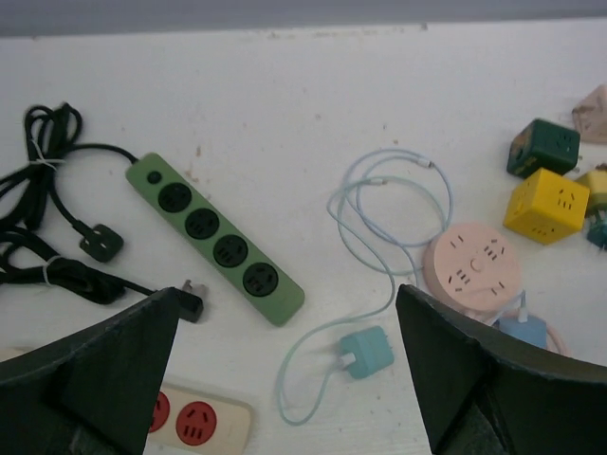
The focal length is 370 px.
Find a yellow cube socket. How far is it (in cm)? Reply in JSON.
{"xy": [546, 206], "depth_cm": 40.3}
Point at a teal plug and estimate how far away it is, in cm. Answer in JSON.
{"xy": [367, 354], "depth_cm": 35.6}
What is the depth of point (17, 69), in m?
0.486
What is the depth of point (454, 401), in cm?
9.4
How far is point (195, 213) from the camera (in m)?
0.401
